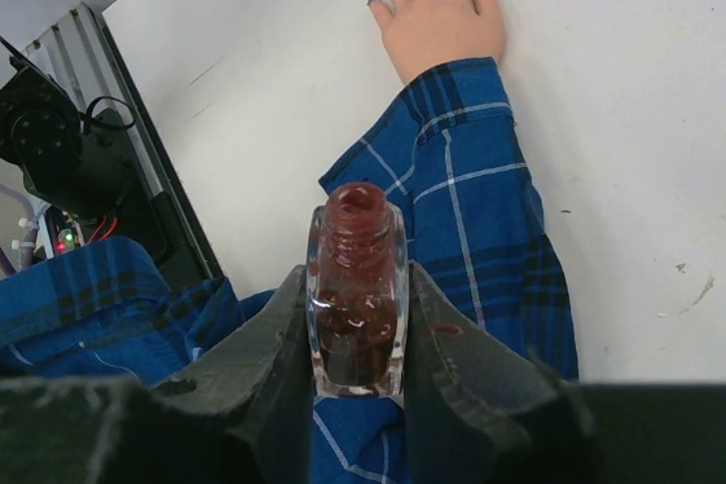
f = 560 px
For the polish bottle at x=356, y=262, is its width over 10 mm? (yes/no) yes
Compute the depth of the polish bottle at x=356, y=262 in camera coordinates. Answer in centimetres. 11.5
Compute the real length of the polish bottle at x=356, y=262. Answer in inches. 1.8
